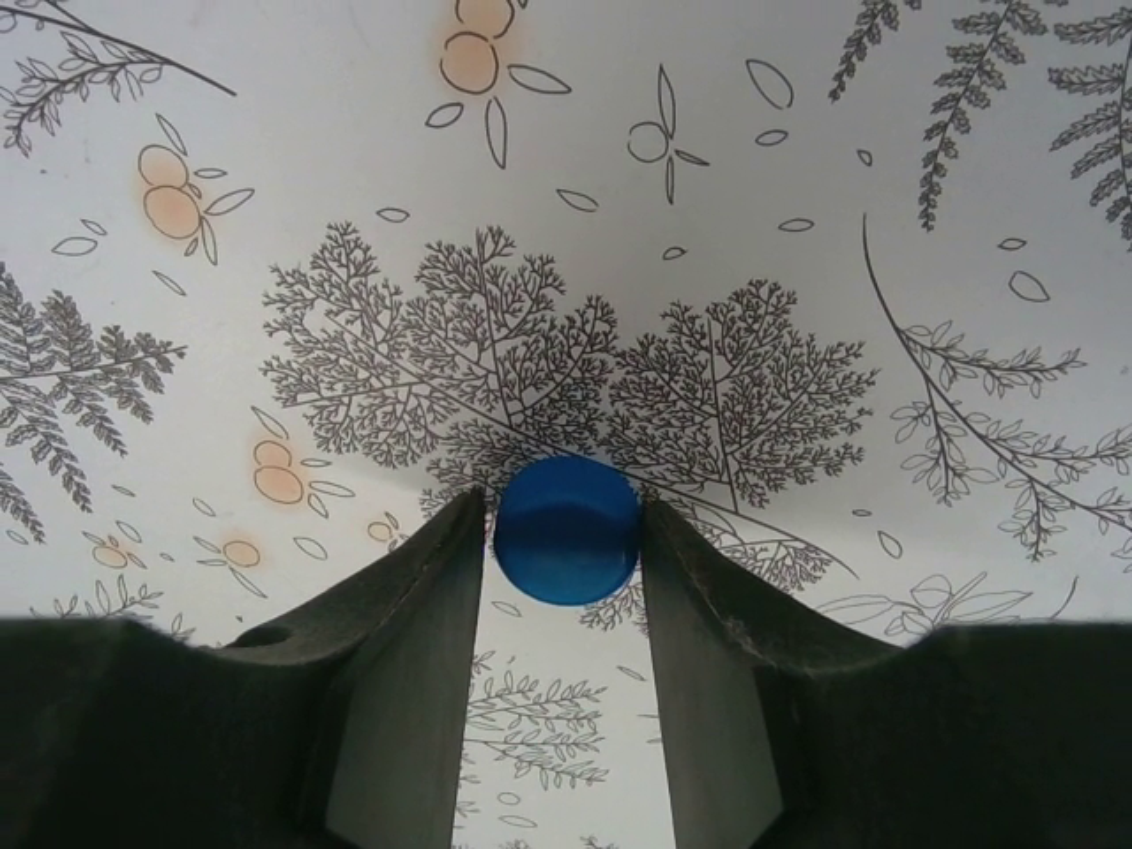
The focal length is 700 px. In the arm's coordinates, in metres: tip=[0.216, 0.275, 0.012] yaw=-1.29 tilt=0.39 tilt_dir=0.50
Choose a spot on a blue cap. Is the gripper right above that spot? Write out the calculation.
Blue cap: pixel (566, 527)
Where the gripper would land: (561, 511)
Error right in the picture ≈ 0.002 m
Error up in the picture ≈ 0.005 m, after correcting for the viewing angle (in raw pixels, the point is below the landing spot)
Picture right, in the arm's axes = (cos(yaw), sin(yaw)) = (cos(-1.29), sin(-1.29)) = (0.277, -0.961)
Picture up, in the arm's axes = (-sin(yaw), cos(yaw)) = (0.961, 0.277)
Move = error right × picture right + error up × picture up = 0.002 × (0.277, -0.961) + 0.005 × (0.961, 0.277) = (0.005, -0.001) m
Target = tip + move = (0.216, 0.275) + (0.005, -0.001) = (0.221, 0.274) m
Length of the move = √(0.005² + (-0.001)²) = 0.005 m
Lined up (within 0.02 m)? 0.005 < 0.02, so yes
